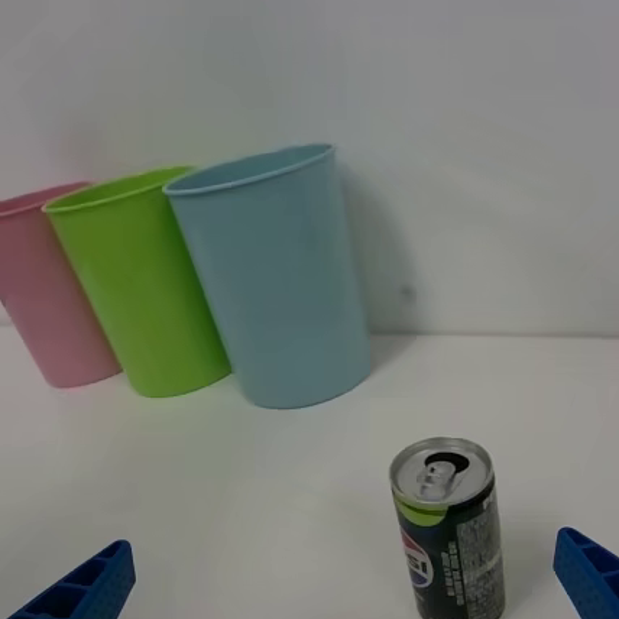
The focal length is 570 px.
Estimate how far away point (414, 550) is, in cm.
29.4
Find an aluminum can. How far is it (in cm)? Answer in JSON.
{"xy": [449, 538], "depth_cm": 27.5}
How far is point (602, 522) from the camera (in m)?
0.367
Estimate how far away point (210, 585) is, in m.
0.388
